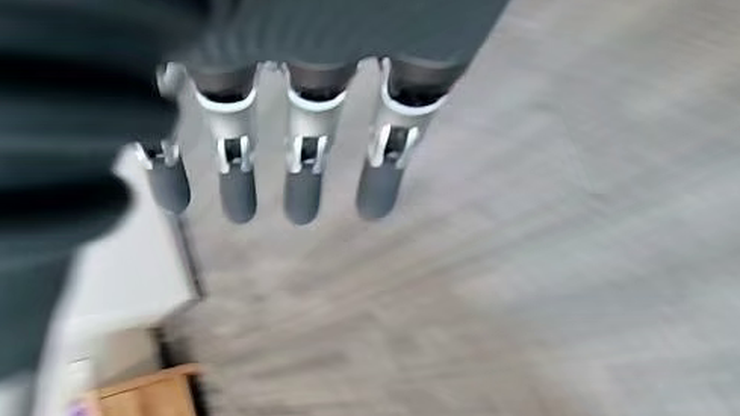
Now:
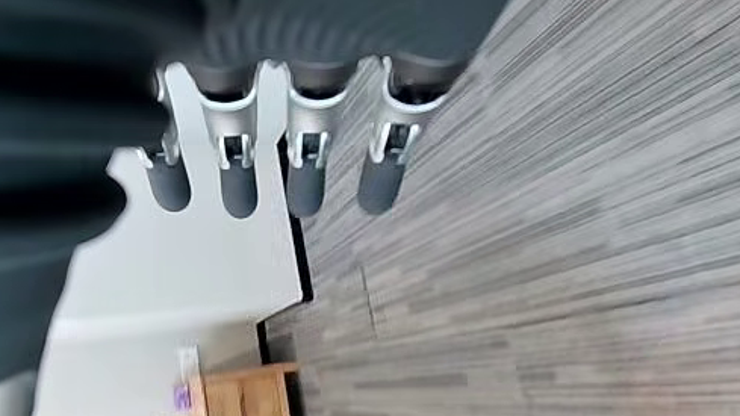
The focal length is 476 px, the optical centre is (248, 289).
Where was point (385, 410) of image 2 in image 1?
[280, 396]
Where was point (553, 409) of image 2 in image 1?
[419, 370]
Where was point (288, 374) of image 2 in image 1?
[190, 376]
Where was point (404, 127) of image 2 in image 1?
on the gripper
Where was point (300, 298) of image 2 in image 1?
[193, 297]
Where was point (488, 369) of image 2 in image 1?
[363, 342]
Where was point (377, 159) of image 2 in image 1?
on the gripper
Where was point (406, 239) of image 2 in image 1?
[280, 228]
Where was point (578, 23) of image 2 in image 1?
hidden
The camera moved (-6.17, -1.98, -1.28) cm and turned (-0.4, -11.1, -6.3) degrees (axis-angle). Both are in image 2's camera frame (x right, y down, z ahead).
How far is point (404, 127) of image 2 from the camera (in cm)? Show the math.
Same point in image 1: it moves with the camera, so can't triangulate
Estimated depth ~ 12.3 cm
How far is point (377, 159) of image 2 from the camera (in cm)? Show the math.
Same point in image 1: it moves with the camera, so can't triangulate
Estimated depth ~ 14.0 cm
